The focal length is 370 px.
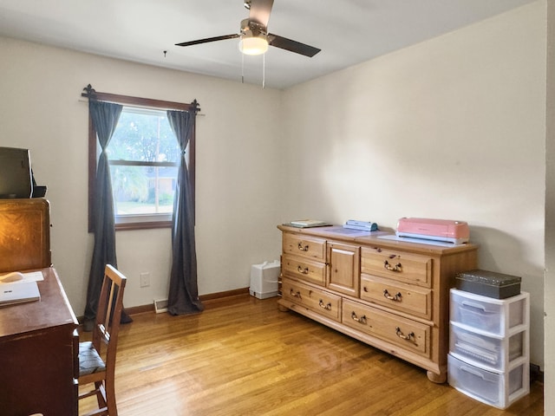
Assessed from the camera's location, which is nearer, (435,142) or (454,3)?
(454,3)

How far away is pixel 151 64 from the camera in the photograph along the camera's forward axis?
366 centimetres

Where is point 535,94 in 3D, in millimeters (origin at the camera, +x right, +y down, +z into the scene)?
(1682, -743, 2400)

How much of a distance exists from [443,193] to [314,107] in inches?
71.7

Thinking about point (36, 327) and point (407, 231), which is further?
point (407, 231)

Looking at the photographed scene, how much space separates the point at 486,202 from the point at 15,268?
305 centimetres

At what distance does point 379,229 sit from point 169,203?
7.17 feet

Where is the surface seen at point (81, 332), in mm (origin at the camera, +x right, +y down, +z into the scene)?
(-1697, 1075, 3182)

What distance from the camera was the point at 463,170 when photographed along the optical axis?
9.17ft

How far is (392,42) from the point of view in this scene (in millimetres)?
3020

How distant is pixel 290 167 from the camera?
4.53 meters

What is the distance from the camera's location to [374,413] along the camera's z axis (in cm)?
209

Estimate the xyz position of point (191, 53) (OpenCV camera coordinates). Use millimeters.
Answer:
(-776, -1392, 3311)

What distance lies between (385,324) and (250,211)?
2172 millimetres

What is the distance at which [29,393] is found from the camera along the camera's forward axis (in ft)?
3.86

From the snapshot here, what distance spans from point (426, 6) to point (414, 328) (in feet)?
7.10

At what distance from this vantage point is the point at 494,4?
2.39 m

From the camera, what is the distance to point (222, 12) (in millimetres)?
2521

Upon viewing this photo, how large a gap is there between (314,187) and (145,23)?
232 centimetres

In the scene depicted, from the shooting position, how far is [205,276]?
4.10 metres

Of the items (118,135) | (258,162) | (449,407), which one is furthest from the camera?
(258,162)

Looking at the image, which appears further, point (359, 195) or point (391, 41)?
point (359, 195)

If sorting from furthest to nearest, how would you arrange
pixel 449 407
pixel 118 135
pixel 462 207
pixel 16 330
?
1. pixel 118 135
2. pixel 462 207
3. pixel 449 407
4. pixel 16 330
